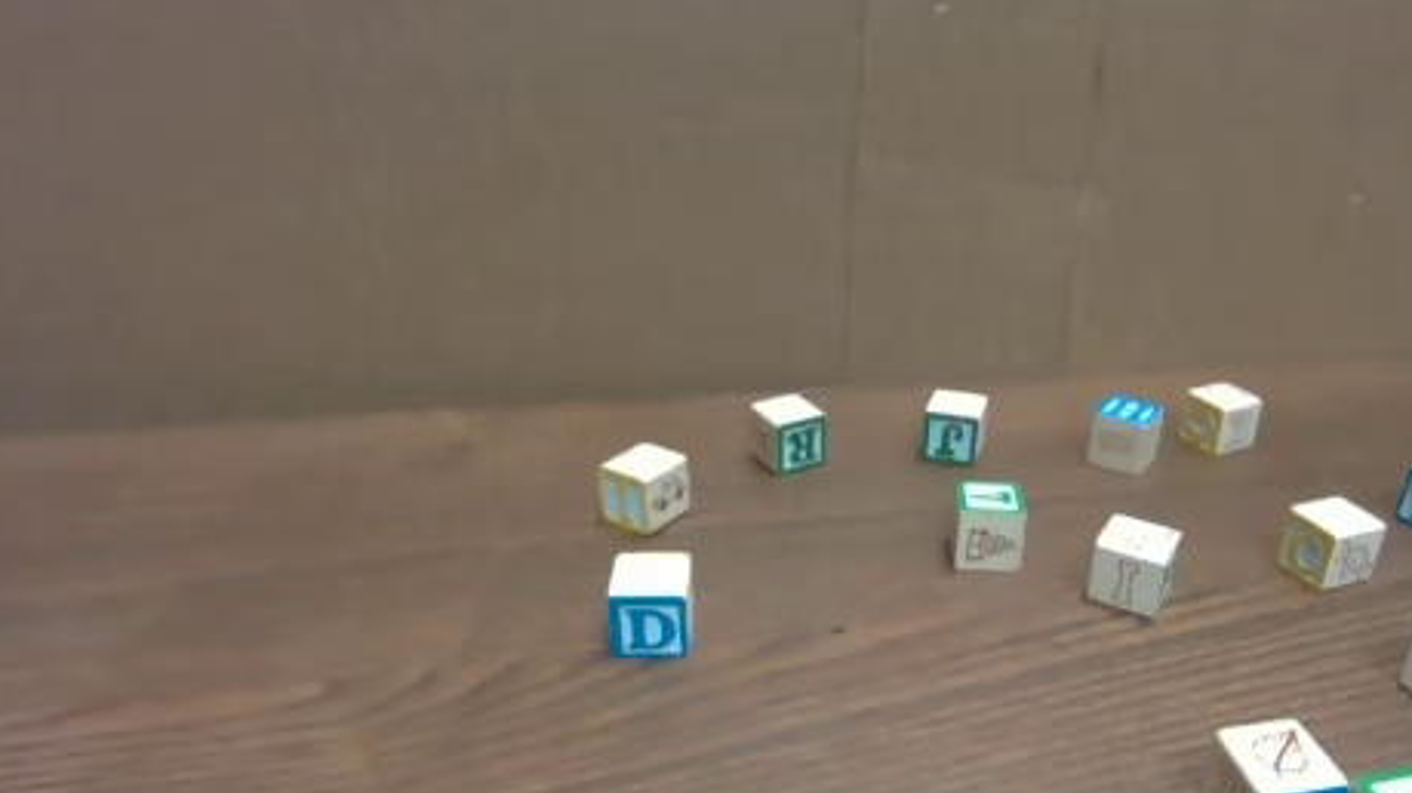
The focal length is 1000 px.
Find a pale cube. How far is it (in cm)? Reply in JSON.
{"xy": [1139, 548], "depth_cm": 41.8}
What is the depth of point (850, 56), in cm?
54.3
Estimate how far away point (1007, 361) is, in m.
0.654
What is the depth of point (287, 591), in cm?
42.1
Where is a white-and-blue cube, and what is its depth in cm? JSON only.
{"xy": [653, 573], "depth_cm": 38.7}
